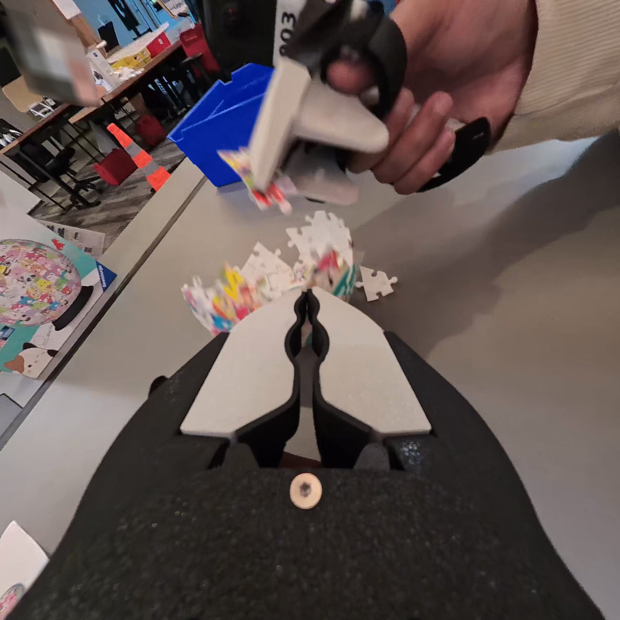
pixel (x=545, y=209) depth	20.9 centimeters
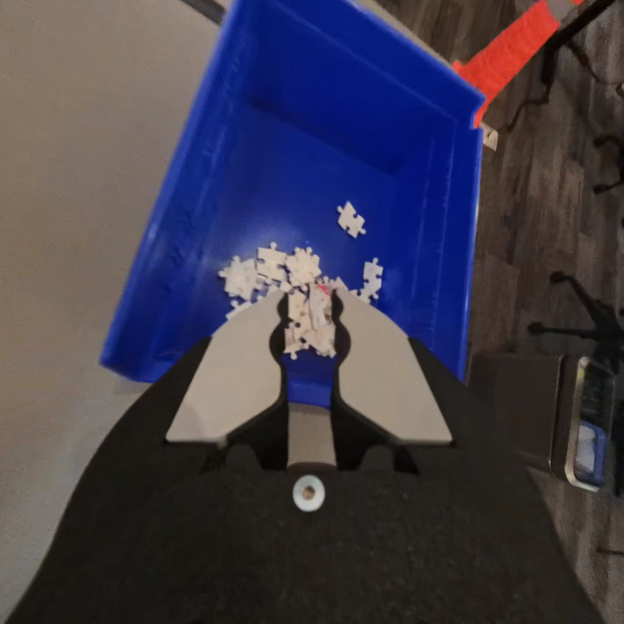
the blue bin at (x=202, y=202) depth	18.6 centimeters
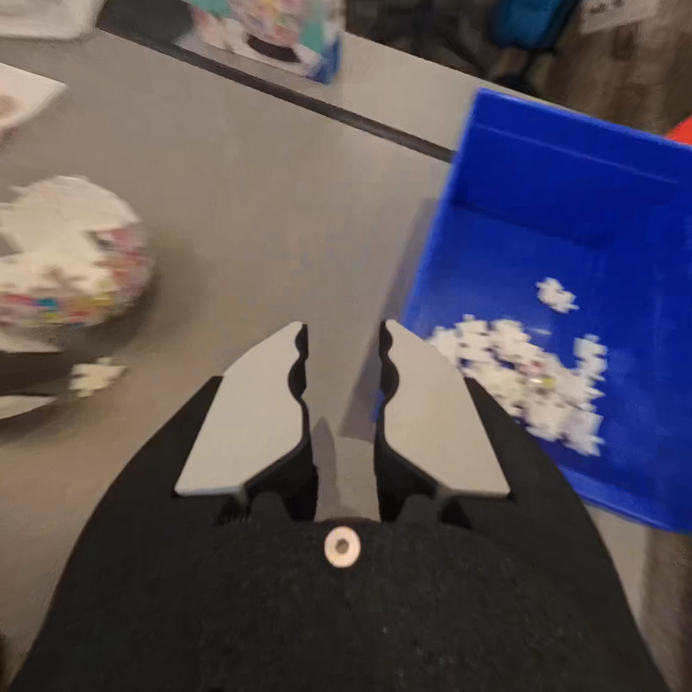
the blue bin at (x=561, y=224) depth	32.4 centimeters
